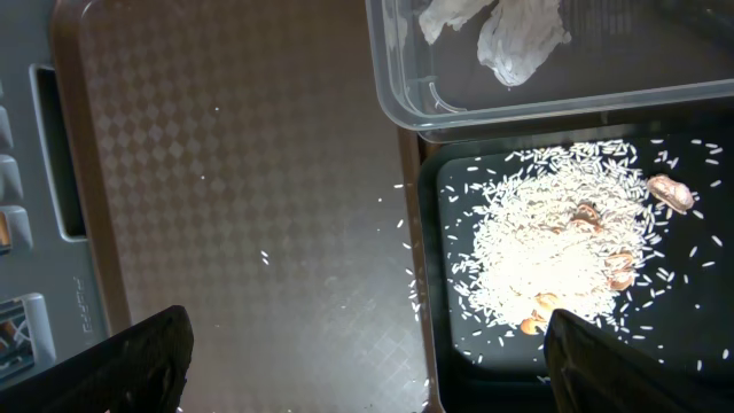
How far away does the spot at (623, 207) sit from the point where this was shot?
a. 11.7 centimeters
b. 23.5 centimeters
b.
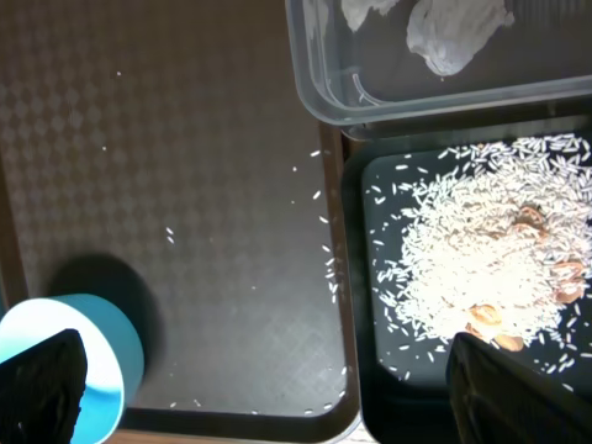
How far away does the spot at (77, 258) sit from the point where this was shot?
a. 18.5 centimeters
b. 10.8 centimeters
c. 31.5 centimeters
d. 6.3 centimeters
c.
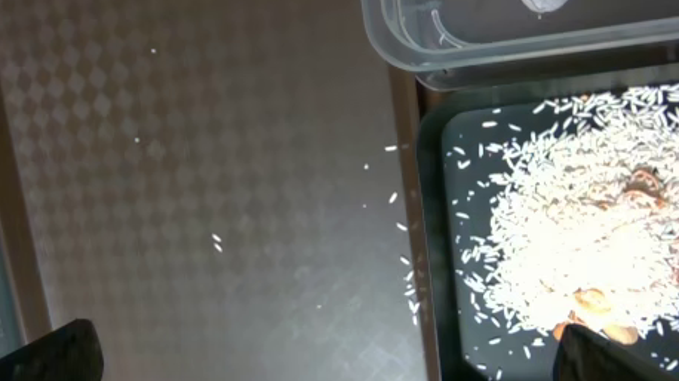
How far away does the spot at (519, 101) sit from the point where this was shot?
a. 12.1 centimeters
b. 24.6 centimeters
b.
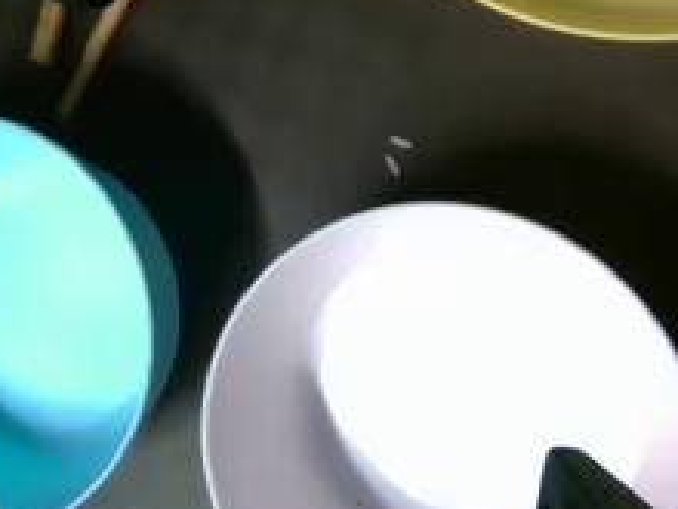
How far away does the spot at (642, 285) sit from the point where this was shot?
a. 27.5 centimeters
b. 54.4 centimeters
a.
